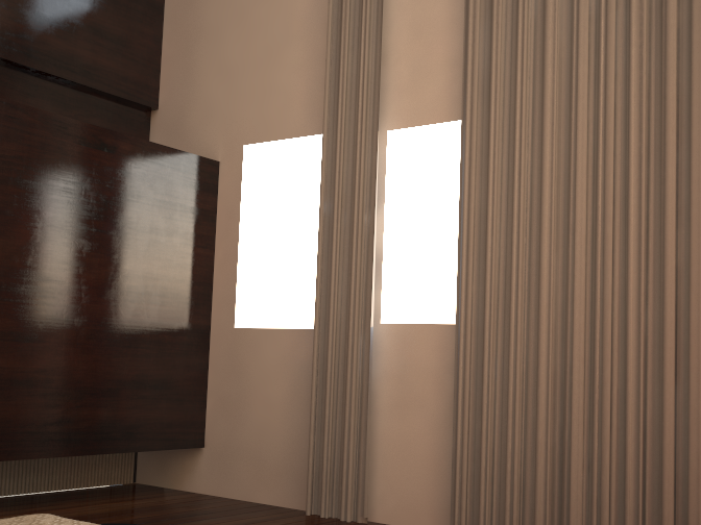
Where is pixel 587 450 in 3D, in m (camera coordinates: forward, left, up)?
(4.22, -1.07, -0.85)

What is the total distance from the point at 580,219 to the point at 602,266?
9.4 inches

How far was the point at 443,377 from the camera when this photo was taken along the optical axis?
473 centimetres

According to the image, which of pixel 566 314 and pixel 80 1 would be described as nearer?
pixel 566 314

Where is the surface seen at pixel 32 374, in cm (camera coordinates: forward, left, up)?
(462, 161, -57)

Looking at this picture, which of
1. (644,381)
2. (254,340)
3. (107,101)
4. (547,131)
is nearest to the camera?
(644,381)

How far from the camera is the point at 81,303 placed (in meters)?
4.89

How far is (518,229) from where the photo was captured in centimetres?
448

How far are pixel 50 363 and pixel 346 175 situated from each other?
1883 mm

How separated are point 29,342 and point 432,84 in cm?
249

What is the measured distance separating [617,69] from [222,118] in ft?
8.31

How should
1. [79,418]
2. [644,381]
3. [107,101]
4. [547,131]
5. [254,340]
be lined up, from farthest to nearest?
[107,101] → [254,340] → [79,418] → [547,131] → [644,381]

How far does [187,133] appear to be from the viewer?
6009 mm

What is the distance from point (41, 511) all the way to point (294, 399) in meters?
1.48

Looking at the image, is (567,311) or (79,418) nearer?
(567,311)

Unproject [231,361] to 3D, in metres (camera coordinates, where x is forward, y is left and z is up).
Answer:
(5.57, 0.72, -0.60)

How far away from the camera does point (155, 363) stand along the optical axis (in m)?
5.31

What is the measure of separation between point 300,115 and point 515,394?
2139mm

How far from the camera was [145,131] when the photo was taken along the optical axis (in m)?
6.19

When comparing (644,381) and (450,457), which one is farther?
(450,457)

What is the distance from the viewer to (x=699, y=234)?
399 cm

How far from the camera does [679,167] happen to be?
4130mm

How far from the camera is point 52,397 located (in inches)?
186
